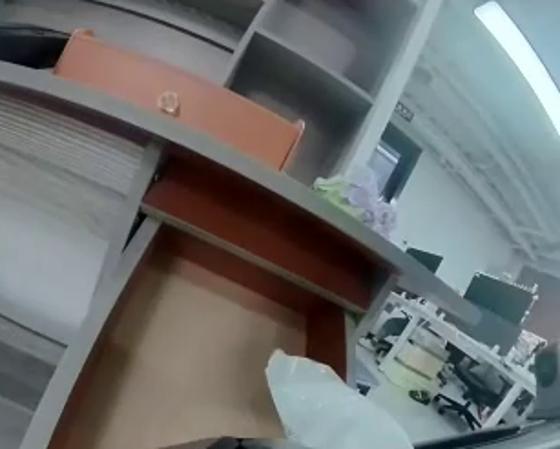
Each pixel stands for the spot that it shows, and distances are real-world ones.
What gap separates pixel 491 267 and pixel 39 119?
605.3 cm

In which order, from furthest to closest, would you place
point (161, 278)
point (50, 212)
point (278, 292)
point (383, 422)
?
point (278, 292) > point (161, 278) > point (50, 212) > point (383, 422)

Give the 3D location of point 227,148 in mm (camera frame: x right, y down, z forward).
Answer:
(-28, -42, 152)

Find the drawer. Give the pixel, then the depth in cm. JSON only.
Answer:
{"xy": [174, 351], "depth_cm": 18.6}

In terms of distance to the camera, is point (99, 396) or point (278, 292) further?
point (278, 292)

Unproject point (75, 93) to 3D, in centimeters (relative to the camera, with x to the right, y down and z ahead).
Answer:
(-10.7, -7.9, 12.9)

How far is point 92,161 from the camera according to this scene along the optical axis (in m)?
0.171

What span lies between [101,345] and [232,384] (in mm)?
109

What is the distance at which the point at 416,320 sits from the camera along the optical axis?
2.709 meters

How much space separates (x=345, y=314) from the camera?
0.797 ft

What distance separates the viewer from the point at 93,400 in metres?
0.130

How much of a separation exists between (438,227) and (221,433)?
4761 millimetres

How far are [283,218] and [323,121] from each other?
1.591ft

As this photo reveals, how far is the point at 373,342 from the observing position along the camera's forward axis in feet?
11.627

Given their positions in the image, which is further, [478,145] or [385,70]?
[478,145]

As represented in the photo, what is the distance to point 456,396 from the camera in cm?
255.8

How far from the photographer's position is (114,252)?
0.180m

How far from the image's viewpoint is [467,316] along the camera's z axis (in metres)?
0.218
